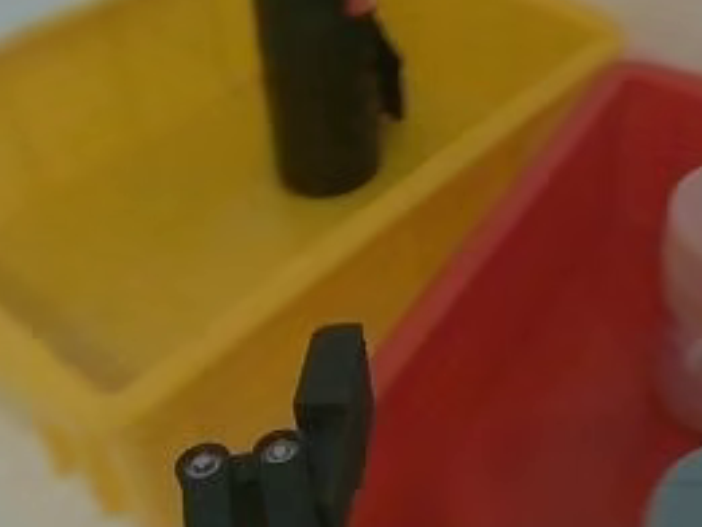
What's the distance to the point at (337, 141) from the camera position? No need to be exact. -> 405mm
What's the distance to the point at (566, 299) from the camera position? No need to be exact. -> 373mm
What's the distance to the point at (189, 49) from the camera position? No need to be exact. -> 453mm
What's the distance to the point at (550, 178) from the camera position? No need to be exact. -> 328mm
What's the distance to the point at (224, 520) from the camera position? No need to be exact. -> 152mm
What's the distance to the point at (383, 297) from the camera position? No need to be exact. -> 346mm
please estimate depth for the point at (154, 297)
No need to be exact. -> 401mm
